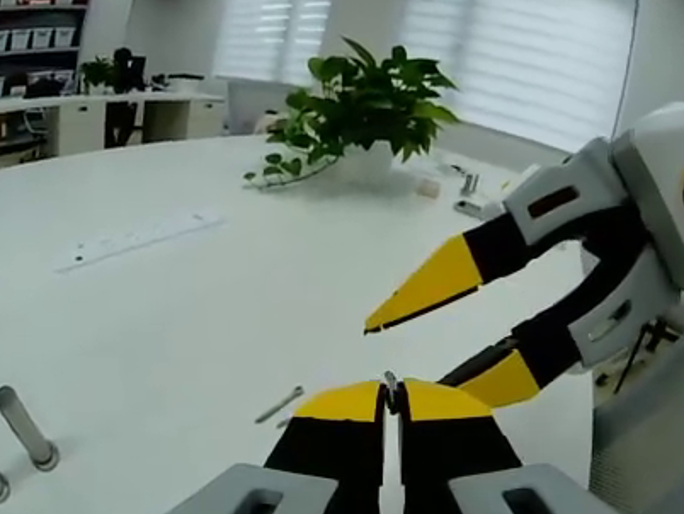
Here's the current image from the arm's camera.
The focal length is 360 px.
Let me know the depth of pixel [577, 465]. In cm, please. 22.2 centimetres
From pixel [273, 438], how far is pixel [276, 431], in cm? 0.7 centimetres
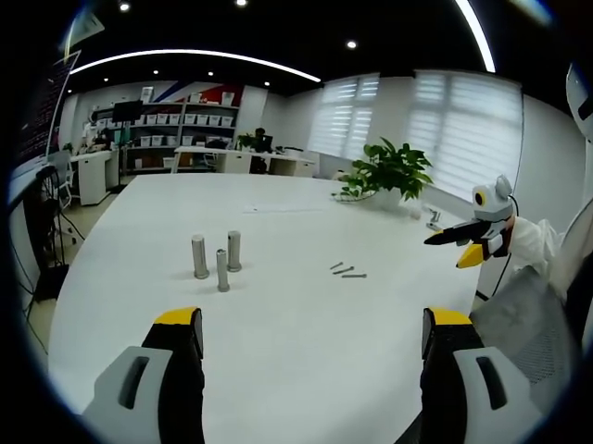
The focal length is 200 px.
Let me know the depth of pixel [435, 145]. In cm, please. 195.3 centimetres
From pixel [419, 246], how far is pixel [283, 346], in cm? 55.0 centimetres
